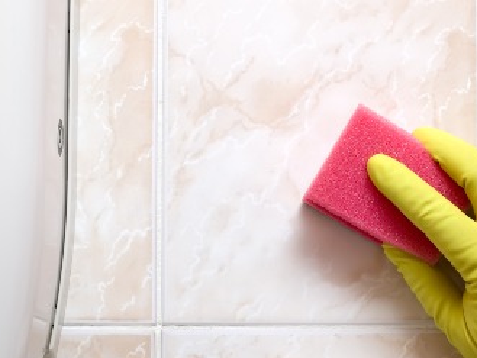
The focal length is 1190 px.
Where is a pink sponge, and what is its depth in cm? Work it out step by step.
Location: (363, 194)
Opposite edges: (338, 139), (440, 254)
Apparent span = √((440 − 338)² + (254 − 139)²) = 154 px
Real span ≈ 8.5 cm
Distance = focal length × real span / apparent span = 1190 × 8.5 / 154 = 65.7 cm
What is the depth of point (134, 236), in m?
0.685
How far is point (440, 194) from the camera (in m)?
0.651
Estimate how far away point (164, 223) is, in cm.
68.6
